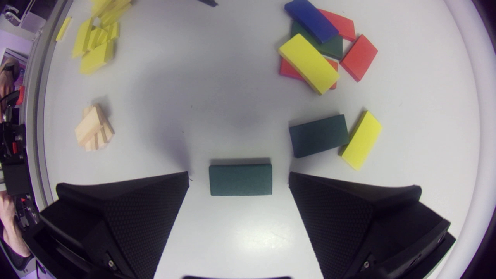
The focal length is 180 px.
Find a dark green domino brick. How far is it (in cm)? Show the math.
Position in the image: (236, 179)
Opposite edges: (209, 180), (271, 179)
Span in pixels = √((271 - 209)² + (180 - 179)²) = 62 px
True span ≈ 4.1 cm
Distance from the camera = focal length · true span / span in pixels = 180 · 4.1 / 62 = 11.9 cm
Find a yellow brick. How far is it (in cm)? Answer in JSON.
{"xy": [298, 51], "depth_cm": 10.5}
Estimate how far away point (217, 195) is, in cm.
11.4
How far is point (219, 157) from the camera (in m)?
0.12
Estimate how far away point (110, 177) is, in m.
0.13
